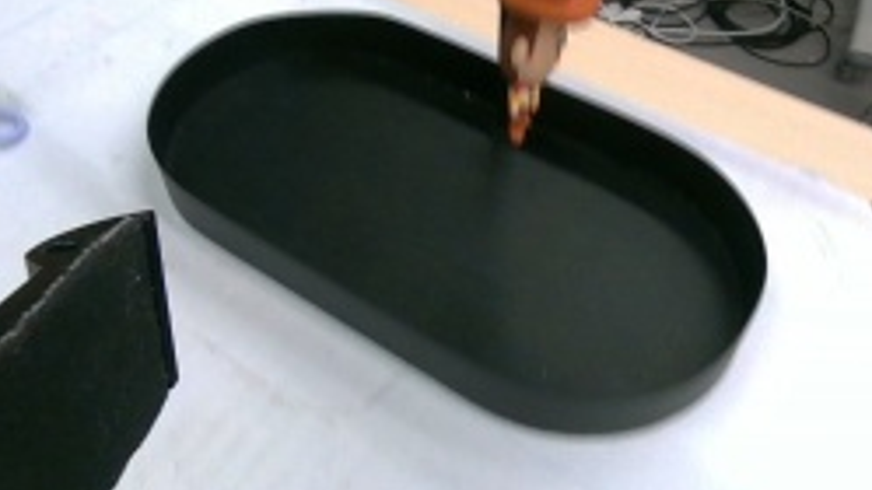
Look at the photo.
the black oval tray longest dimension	0.295 m
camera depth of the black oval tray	0.338 m
